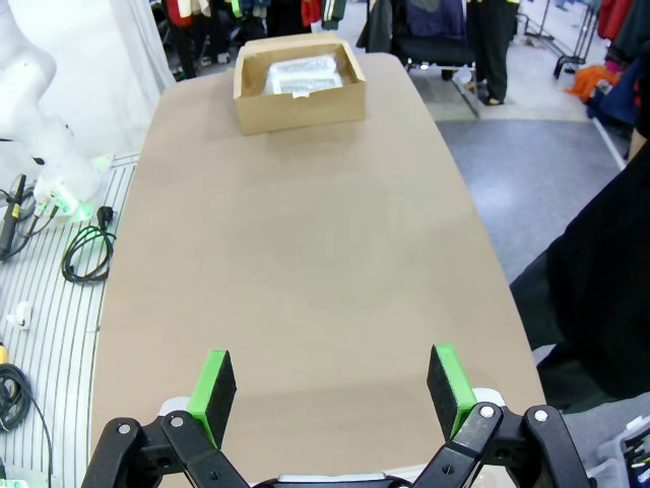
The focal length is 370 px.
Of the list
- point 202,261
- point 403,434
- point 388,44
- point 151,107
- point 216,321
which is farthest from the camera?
point 388,44

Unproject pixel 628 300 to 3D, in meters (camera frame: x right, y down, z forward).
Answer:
(0.422, 0.068, 0.391)

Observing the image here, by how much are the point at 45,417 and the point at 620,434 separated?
6.227 ft

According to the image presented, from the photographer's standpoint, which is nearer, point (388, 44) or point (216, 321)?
point (216, 321)

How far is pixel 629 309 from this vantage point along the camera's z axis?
392 mm

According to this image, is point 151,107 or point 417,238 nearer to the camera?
point 417,238

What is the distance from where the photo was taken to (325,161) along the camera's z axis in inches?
24.81

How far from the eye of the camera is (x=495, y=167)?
1.862 meters

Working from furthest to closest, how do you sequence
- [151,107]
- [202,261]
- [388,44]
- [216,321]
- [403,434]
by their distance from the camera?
[388,44], [151,107], [202,261], [216,321], [403,434]

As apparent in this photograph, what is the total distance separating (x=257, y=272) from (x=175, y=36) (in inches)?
74.18

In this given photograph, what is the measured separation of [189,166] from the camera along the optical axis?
64.8 cm

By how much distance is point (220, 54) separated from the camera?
8.560ft

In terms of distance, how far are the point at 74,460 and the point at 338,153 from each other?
2.423 ft

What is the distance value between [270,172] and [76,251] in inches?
20.06

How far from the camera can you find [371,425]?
39.2cm

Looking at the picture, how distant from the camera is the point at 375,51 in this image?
6.637 ft

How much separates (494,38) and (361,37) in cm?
86.8

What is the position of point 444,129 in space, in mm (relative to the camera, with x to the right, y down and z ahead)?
(705, -727, 2054)

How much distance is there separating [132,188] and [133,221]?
0.280ft

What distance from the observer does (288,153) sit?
648 mm

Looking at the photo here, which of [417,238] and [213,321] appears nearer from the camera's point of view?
[213,321]

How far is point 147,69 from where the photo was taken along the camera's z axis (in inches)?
67.26

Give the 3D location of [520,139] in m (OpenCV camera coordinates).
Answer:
(1.199, -0.690, 2.000)
